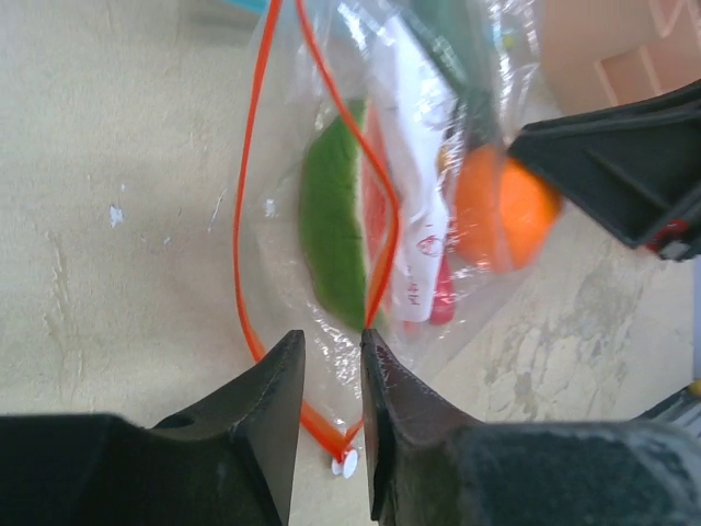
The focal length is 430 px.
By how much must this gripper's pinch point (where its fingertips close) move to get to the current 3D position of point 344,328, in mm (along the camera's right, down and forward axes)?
(1, 11, 99)

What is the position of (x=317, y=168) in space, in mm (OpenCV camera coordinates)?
(-18, -47, 202)

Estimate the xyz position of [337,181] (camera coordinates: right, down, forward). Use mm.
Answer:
(-8, -38, 192)

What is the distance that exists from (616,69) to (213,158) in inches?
13.59

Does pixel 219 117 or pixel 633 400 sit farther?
pixel 633 400

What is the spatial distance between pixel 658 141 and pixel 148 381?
256mm

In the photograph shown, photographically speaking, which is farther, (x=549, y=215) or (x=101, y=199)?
(x=549, y=215)

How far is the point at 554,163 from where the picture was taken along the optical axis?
220 millimetres

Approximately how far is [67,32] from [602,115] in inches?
9.82

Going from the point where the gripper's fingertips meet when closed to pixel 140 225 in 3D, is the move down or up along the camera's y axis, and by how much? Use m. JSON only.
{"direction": "up", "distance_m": 0.043}

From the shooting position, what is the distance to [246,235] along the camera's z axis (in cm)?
21.3

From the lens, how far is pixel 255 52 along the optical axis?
0.698 ft

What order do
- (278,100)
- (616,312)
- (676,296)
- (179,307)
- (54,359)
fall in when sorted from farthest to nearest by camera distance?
(676,296) > (616,312) > (278,100) > (179,307) > (54,359)

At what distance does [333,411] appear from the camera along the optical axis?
245mm

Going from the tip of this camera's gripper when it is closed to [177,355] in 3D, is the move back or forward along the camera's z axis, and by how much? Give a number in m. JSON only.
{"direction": "forward", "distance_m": 0.047}

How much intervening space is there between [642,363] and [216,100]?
1.750 ft

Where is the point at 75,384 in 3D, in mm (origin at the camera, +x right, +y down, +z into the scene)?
(-115, 48, 172)

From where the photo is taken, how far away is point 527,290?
0.35 metres

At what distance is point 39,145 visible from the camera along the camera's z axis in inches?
6.43

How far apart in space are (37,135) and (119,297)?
7.0cm

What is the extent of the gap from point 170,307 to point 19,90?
0.10 m

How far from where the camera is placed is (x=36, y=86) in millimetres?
162

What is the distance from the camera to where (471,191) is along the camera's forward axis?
212mm

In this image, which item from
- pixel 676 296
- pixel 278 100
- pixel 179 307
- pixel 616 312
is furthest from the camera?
pixel 676 296

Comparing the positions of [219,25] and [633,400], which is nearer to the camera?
[219,25]

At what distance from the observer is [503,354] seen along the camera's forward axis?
337 millimetres

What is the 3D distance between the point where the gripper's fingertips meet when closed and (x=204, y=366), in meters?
0.09
